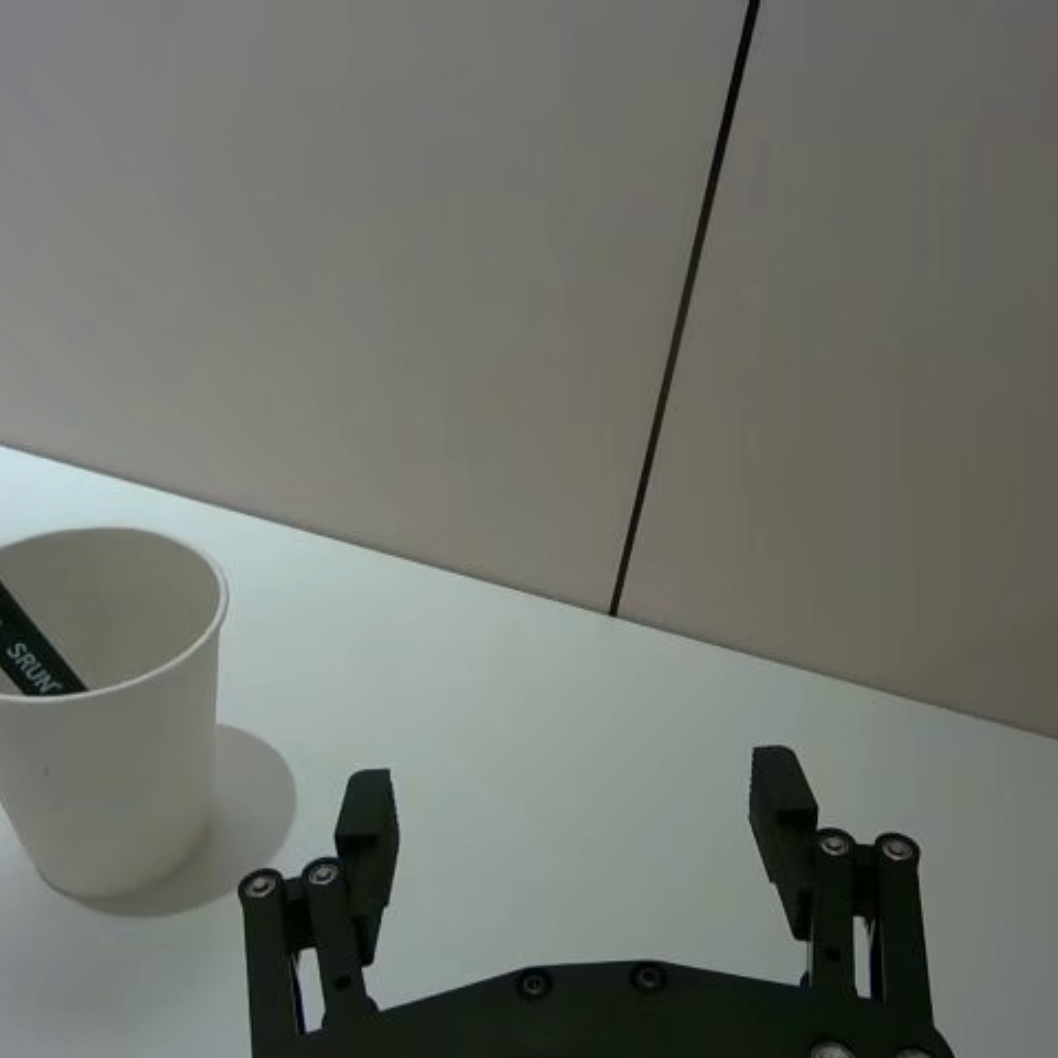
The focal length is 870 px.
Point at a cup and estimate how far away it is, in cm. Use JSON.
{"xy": [76, 704], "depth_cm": 24.3}
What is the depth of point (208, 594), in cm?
29.6
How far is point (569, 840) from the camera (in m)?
0.379
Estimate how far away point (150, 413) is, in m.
0.503
